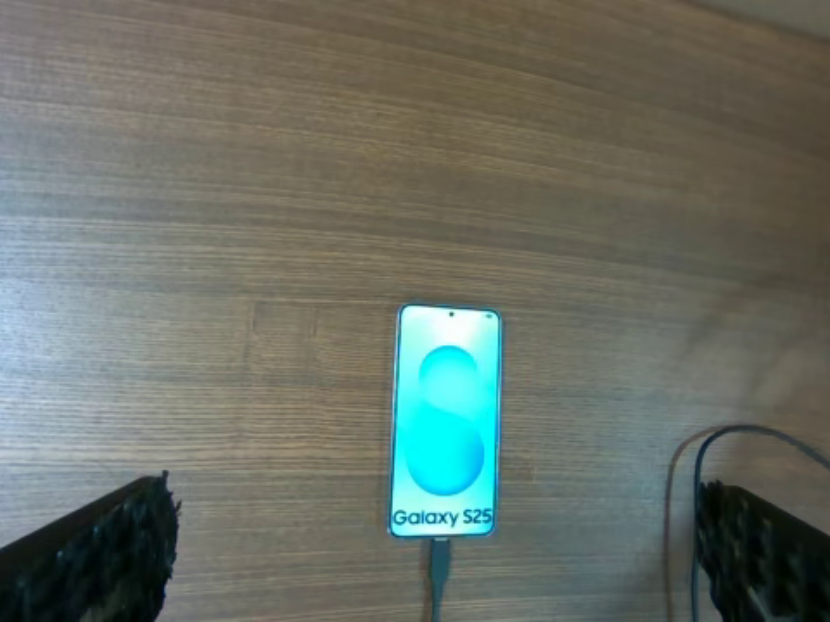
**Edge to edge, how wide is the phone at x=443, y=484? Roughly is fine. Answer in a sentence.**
I'd estimate 7 cm.

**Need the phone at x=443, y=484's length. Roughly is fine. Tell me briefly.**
14 cm.

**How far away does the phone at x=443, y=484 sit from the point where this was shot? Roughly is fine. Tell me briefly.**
35 cm.

